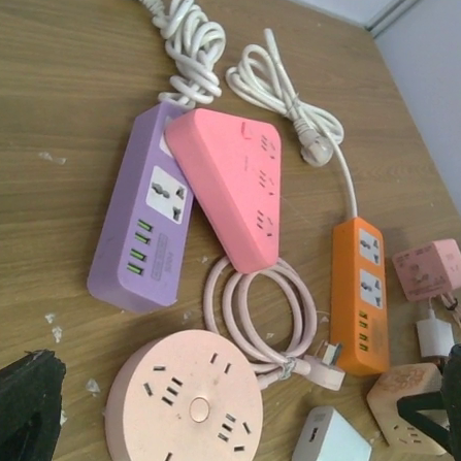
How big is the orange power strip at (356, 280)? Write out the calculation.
Actual span ≈ 15.7 cm
Opposite edges: (353, 219), (361, 374)
Span in pixels = √((361 - 353)² + (374 - 219)²) = 155 px
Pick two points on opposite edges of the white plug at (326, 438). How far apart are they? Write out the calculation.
Actual span ≈ 5.3 cm
Opposite edges: (299, 438), (363, 438)
Span in pixels = 363 - 299 = 64 px
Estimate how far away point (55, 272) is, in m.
0.258
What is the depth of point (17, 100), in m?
0.286
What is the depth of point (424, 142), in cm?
72.8
